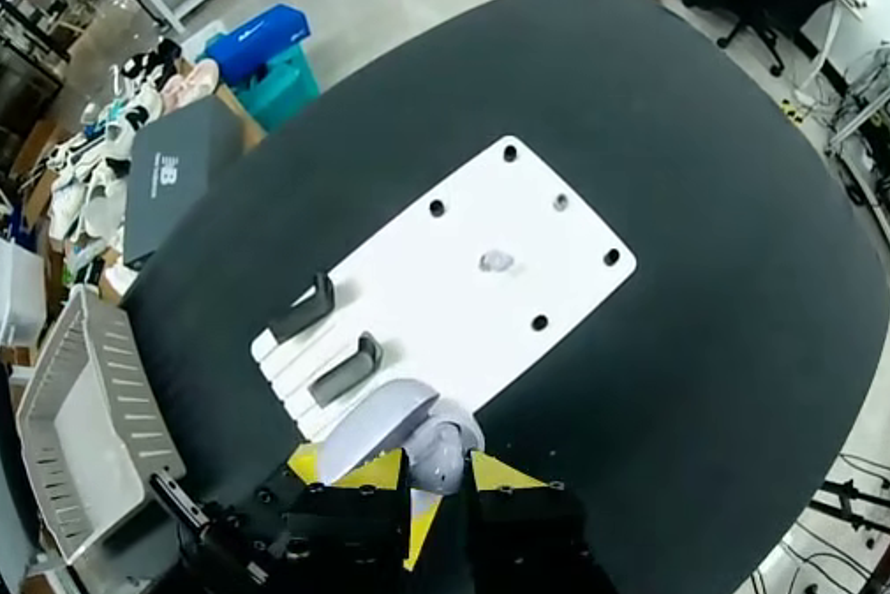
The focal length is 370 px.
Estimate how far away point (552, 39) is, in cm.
32.3
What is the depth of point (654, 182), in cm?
28.5
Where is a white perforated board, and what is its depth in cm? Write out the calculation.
Position in the image: (462, 328)
Endpoints: (376, 232), (503, 386)
Apparent size = √((503 - 376)² + (386 - 232)²) = 200 px
Real size ≈ 15.8 cm
Distance from the camera = focal length × real size / apparent size = 370 × 15.8 / 200 = 29.2 cm
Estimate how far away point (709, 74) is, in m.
0.30
